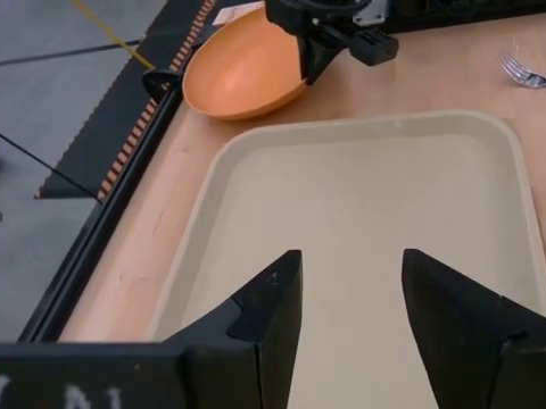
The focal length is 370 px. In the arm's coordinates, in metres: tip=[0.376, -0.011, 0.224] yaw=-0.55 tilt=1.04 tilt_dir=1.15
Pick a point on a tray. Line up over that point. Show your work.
Tray: pixel (350, 191)
Going straight down, the gripper lands: below the picture
Gap right in the picture ≈ -0.025 m
Gap up in the picture ≈ 0.229 m
Picture right, in the arm's axes = (cos(yaw), sin(yaw)) = (cos(-0.55), sin(-0.55)) = (0.853, -0.523)
Picture up, in the arm's axes = (-sin(yaw), cos(yaw)) = (0.523, 0.853)
Move = gap right × picture right + gap up × picture up = -0.025 × (0.853, -0.523) + 0.229 × (0.523, 0.853) = (0.098, 0.208) m
Target = tip + move = (0.376, -0.011) + (0.098, 0.208) = (0.474, 0.197) m
Distance to move = √(0.098² + 0.208²) = 0.230 m
Lined up already (within 0.02 m)? 0.230 ≥ 0.02, so no
